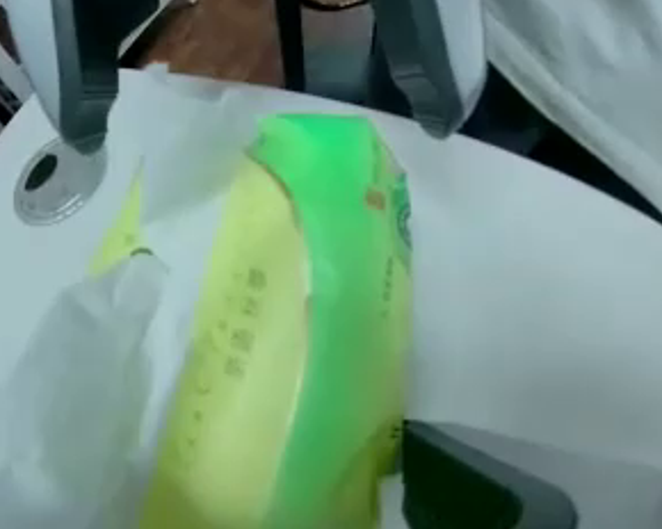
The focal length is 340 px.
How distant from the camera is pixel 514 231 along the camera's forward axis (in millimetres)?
158

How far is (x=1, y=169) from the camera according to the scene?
153 mm

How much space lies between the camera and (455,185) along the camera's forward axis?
0.533 ft

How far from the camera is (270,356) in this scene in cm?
8.7

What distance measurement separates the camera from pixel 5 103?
3.136 feet

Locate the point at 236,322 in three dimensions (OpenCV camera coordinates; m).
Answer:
(-0.025, 0.016, 0.089)

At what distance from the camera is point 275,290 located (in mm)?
94

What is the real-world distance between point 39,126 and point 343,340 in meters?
0.239

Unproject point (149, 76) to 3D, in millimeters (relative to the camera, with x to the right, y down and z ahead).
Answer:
(-109, -125, 183)

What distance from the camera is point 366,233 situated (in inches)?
4.33

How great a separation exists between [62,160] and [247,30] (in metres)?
1.602

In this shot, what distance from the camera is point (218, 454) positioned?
0.249ft

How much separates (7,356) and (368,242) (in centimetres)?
17.0

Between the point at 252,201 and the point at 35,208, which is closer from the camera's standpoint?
the point at 252,201

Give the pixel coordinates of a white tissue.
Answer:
[65, 388]

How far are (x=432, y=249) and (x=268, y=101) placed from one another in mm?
112

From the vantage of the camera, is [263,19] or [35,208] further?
[263,19]

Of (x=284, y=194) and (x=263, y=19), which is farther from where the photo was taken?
(x=263, y=19)
